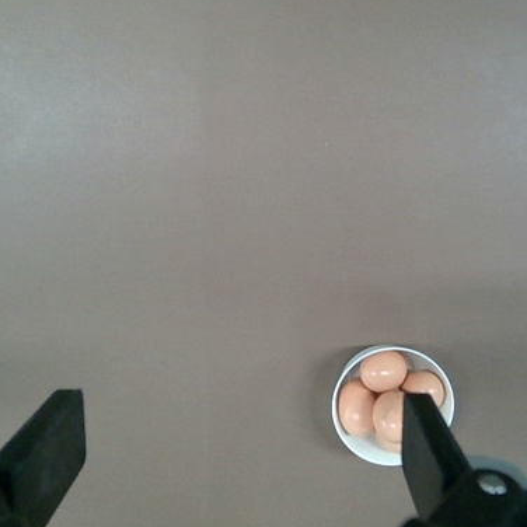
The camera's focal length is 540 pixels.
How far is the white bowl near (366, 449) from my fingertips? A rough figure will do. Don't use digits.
Forty-two centimetres.
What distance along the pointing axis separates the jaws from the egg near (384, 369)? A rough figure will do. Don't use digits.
Thirty-four centimetres.
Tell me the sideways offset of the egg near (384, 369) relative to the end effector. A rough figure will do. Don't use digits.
Eleven centimetres right.
